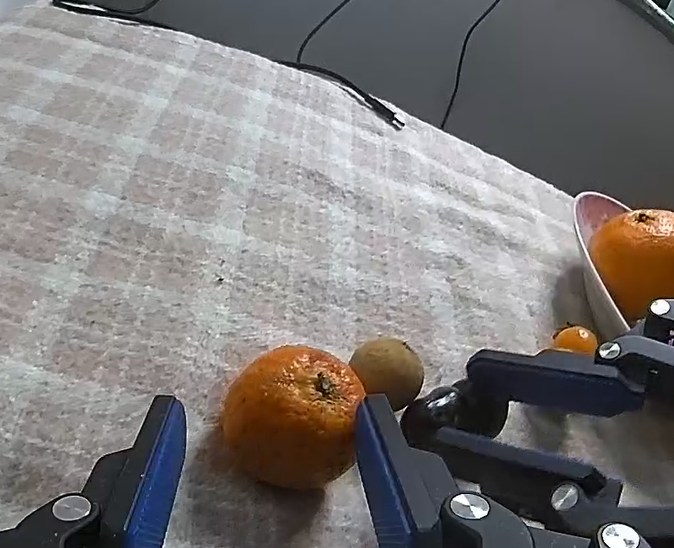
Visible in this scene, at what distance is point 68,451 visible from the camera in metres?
0.11

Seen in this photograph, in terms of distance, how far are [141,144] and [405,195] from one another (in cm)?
13.2

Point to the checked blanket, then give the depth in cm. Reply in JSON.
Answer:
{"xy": [27, 220], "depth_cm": 15.1}

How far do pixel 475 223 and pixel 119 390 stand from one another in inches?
8.12

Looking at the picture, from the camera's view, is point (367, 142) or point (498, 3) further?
point (498, 3)

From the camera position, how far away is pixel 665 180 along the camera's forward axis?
0.70 m

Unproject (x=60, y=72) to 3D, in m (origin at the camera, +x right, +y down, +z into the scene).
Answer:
(-0.131, -0.099, 0.210)

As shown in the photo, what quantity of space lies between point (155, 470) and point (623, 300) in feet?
0.81

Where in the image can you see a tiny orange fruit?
[575, 339]

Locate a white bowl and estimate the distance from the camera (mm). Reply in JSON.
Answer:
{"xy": [601, 303], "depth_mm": 242}

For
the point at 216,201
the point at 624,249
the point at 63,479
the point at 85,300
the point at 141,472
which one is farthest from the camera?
the point at 624,249

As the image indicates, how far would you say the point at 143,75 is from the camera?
0.23 m

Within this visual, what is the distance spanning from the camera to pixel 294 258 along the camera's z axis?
19.7cm

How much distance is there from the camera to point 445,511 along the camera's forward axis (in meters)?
0.08

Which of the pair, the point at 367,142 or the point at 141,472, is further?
the point at 367,142

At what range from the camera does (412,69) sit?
0.58 metres

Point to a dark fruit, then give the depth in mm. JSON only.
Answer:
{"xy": [437, 412], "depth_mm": 164}

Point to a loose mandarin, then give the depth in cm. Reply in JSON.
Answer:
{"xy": [291, 415], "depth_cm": 12.0}

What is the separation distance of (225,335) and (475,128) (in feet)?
1.86

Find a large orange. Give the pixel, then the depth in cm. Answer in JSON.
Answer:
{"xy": [647, 259], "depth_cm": 23.7}

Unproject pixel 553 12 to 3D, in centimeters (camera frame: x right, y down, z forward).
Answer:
(26.4, -30.4, 51.8)

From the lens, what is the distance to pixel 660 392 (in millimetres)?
135

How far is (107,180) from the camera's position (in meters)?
0.18
